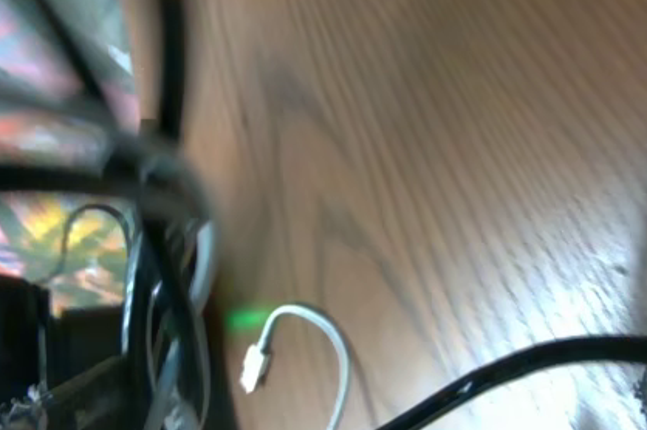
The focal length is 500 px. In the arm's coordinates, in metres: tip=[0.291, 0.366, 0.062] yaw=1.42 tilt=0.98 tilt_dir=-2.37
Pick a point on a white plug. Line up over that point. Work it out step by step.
White plug: pixel (256, 358)
Where the gripper would land: (572, 364)
Offset right in the image: about -0.203 m
Offset up in the image: about -0.026 m
Image right, in the arm's axes = (cos(yaw), sin(yaw)) = (cos(1.42), sin(1.42)) = (0.150, 0.989)
Image up, in the arm's axes = (-sin(yaw), cos(yaw)) = (-0.989, 0.150)
Move = offset right * image right + offset up * image up = -0.203 * (0.150, 0.989) + (-0.026) * (-0.989, 0.150) = (-0.005, -0.205) m
New position = tip + move = (0.291, 0.366) + (-0.005, -0.205) = (0.286, 0.161) m
Distance to move = sqrt((-0.005)^2 + (-0.205)^2) = 0.205 m
Lined up before moving (within 0.02 m)? 0.205 >= 0.02, so no
